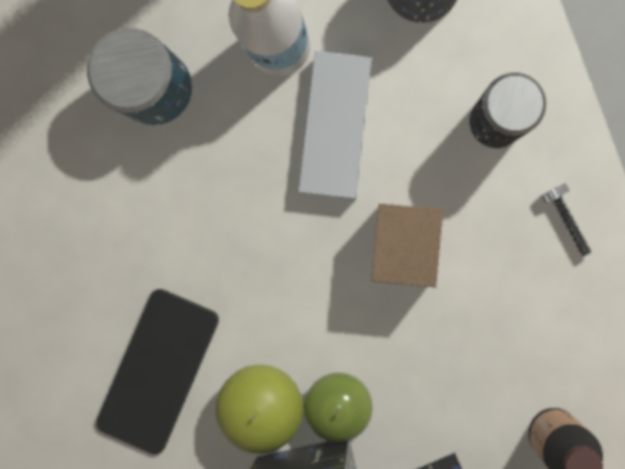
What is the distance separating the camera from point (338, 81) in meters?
0.943

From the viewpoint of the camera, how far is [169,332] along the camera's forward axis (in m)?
0.979

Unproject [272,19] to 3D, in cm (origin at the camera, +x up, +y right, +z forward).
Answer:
(17.1, -3.2, 80.4)

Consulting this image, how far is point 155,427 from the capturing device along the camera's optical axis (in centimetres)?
97.9

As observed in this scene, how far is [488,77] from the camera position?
0.968 m

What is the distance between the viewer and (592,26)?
1.666m

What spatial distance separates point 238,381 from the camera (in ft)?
3.022

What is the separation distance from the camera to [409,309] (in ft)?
3.191

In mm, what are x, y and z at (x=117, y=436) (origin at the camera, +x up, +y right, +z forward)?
(-192, -185, 981)

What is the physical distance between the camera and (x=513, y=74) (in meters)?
0.836

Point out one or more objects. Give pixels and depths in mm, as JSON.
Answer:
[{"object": "bottle", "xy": [566, 448], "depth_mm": 843}, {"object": "can", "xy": [507, 110], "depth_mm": 834}]
